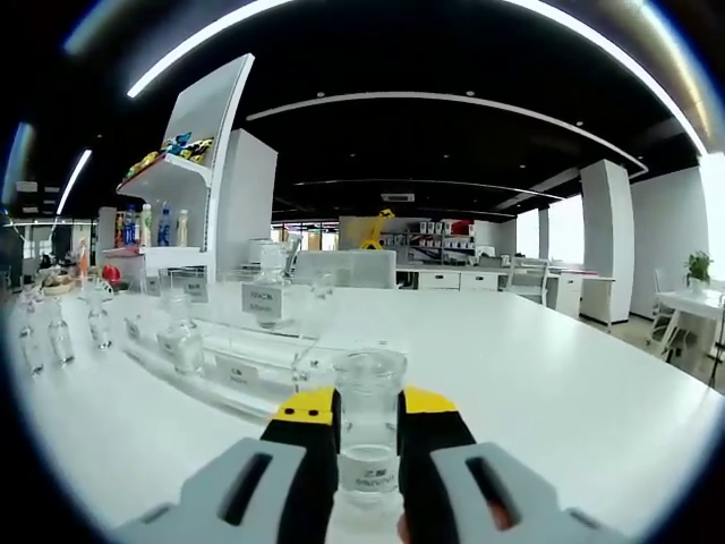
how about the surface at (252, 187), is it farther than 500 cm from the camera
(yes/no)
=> No
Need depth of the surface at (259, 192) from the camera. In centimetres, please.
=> Roughly 304.4 cm
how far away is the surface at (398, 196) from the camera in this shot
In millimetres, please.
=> Roughly 4941 mm
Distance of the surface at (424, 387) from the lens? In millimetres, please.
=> Roughly 245 mm
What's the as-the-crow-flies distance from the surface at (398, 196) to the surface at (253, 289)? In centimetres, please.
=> Roughly 504.4 cm
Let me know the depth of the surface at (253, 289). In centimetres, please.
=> Roughly 22.5 cm
